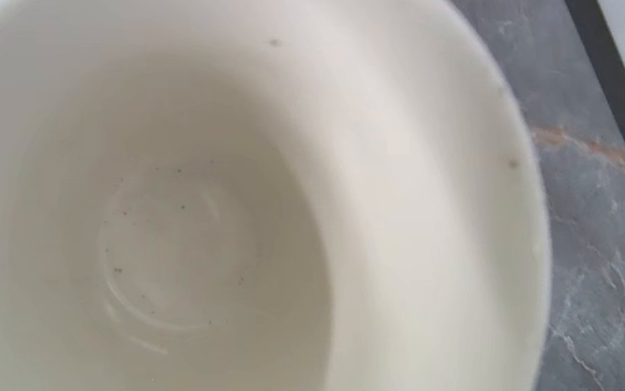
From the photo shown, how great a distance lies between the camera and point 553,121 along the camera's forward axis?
20.8 cm

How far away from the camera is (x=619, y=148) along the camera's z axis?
22.1 centimetres

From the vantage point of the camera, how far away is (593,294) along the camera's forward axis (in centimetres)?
21.6

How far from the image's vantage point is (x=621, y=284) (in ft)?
0.730

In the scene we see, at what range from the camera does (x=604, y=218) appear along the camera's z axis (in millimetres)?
218

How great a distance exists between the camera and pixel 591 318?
8.49 inches

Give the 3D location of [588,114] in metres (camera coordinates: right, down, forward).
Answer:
(0.119, -0.031, 0.215)

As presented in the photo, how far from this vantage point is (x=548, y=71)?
0.206 meters

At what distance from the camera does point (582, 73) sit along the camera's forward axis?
0.699 feet

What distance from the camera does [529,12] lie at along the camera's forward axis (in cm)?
20.3
